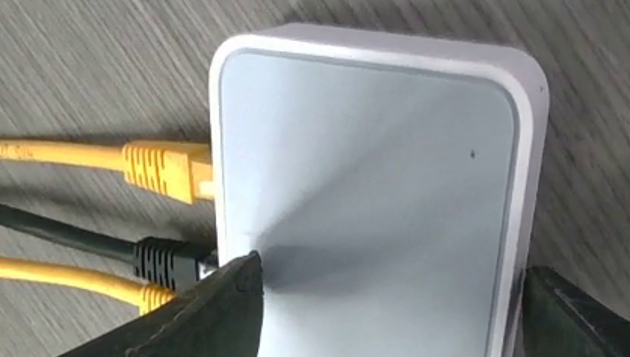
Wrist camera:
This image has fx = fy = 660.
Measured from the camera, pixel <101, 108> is 191 millimetres away.
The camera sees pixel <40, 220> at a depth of 215 millimetres.
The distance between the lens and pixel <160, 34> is 173 millimetres.
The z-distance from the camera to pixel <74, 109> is 196 millimetres.
